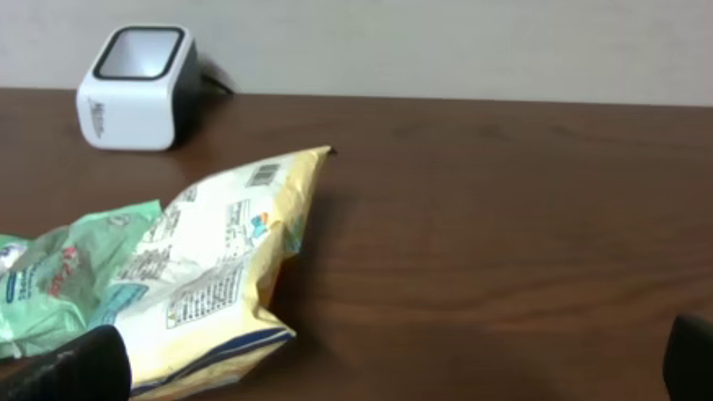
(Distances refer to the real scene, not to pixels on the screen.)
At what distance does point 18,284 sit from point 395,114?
0.377m

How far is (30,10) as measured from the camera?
1.937 ft

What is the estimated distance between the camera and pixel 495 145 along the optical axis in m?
0.506

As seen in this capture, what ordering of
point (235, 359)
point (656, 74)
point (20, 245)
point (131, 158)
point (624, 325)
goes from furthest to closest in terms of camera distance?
point (656, 74)
point (131, 158)
point (20, 245)
point (624, 325)
point (235, 359)

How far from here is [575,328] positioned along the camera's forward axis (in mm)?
313

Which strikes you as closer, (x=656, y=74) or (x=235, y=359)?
(x=235, y=359)

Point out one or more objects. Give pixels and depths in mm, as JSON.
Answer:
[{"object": "scanner", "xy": [136, 85], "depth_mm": 481}]

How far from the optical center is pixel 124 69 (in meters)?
0.502

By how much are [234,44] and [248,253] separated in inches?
14.67

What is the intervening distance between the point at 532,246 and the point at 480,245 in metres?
0.037

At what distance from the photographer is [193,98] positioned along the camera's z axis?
1.804 ft

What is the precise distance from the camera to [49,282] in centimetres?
29.6

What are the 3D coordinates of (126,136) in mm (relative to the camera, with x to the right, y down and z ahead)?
(-211, -60, 496)

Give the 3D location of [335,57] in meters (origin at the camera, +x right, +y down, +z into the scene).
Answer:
(-0.023, -0.160, 0.589)

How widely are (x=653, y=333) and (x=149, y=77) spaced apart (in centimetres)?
45.2

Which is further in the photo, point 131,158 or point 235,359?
point 131,158

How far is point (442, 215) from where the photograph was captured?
0.412 metres

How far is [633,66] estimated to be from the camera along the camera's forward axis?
0.563 meters
